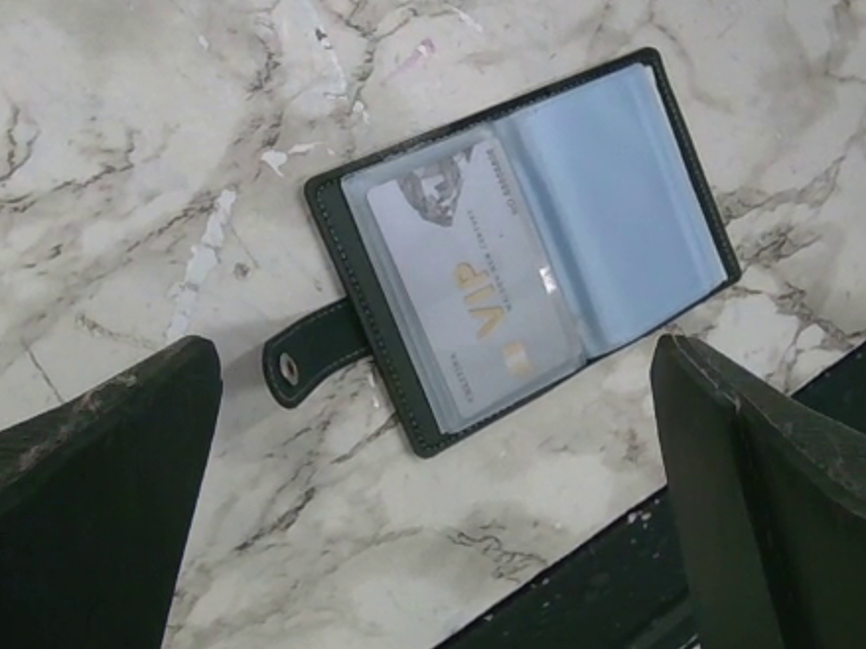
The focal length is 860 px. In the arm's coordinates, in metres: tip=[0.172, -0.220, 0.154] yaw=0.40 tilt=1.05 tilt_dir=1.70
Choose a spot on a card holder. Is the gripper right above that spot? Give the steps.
Card holder: at (523, 231)
Where the gripper would land: (278, 351)
Offset right in the image ≈ 0.087 m
Offset up in the image ≈ 0.042 m
Image right, in the arm's axes = (cos(yaw), sin(yaw)) = (cos(0.40), sin(0.40)) = (0.921, 0.389)
Image up, in the arm's axes = (-sin(yaw), cos(yaw)) = (-0.389, 0.921)
Move = offset right × image right + offset up × image up = 0.087 × (0.921, 0.389) + 0.042 × (-0.389, 0.921) = (0.064, 0.073) m
New position = tip + move = (0.172, -0.220) + (0.064, 0.073) = (0.236, -0.147) m
Distance to move = √(0.064² + 0.073²) = 0.097 m
Lined up (within 0.02 m)? 0.097 ≥ 0.02, so no
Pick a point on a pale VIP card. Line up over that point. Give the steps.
Pale VIP card: at (464, 247)
Where the gripper would land: (278, 351)
Offset right in the image ≈ 0.064 m
Offset up in the image ≈ 0.036 m
Image right, in the arm's axes = (cos(yaw), sin(yaw)) = (cos(0.40), sin(0.40)) = (0.921, 0.389)
Image up, in the arm's axes = (-sin(yaw), cos(yaw)) = (-0.389, 0.921)
Move = offset right × image right + offset up × image up = 0.064 × (0.921, 0.389) + 0.036 × (-0.389, 0.921) = (0.045, 0.058) m
New position = tip + move = (0.172, -0.220) + (0.045, 0.058) = (0.217, -0.162) m
Distance to move = √(0.045² + 0.058²) = 0.073 m
Already lined up (within 0.02 m)? 0.073 ≥ 0.02, so no
